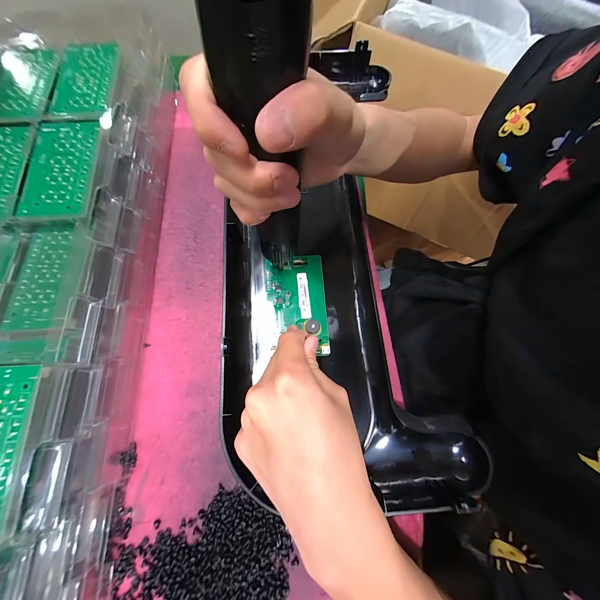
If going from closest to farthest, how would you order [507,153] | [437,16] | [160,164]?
[507,153] < [160,164] < [437,16]

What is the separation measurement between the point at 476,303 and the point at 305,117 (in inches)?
14.31

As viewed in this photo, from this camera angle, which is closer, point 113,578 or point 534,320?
point 113,578

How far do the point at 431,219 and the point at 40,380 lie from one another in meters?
0.60

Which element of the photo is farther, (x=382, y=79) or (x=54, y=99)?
(x=382, y=79)

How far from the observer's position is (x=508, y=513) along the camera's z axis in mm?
231

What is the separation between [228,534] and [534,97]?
452mm

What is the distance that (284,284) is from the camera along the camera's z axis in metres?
0.27

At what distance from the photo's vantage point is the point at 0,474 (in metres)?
0.16

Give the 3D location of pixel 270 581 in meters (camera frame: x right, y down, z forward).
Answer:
(-0.023, 0.214, 0.192)

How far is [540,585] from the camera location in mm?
186

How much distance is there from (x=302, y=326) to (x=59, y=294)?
21.0 centimetres

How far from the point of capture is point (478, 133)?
0.27m

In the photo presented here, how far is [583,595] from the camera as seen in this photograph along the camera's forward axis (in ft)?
0.56

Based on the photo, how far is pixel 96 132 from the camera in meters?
0.25

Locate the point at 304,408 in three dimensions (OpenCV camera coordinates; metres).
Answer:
(0.003, 0.063, 0.147)

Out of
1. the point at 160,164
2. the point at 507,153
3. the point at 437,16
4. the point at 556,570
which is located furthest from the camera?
the point at 437,16

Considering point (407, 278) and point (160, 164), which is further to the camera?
point (407, 278)

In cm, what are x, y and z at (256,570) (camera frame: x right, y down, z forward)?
(-3.3, 20.5, 19.2)

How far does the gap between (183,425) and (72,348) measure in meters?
0.11

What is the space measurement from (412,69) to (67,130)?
45.7 cm

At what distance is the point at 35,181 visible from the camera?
0.763ft

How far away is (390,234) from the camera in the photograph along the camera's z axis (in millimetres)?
713
